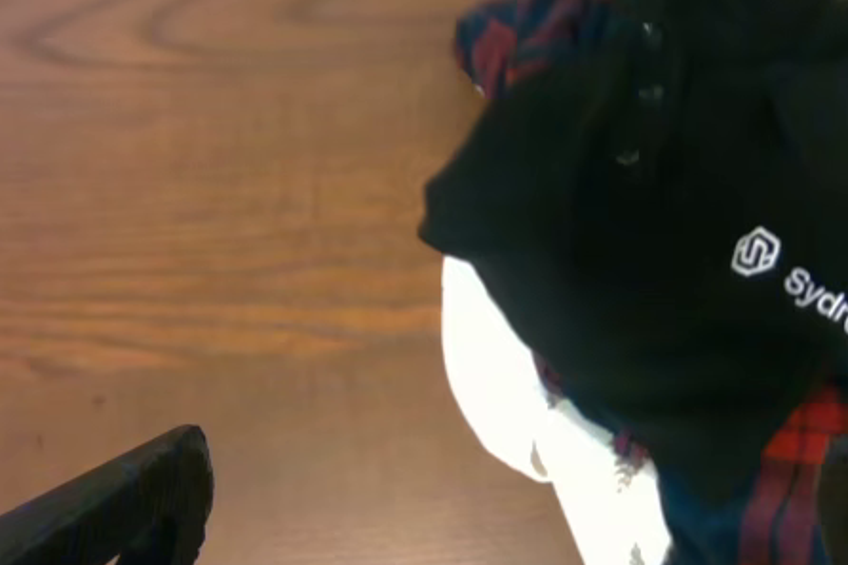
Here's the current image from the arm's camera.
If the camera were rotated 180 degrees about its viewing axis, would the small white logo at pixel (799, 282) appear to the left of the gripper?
Yes.
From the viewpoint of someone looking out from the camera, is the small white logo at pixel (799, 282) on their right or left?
Right.
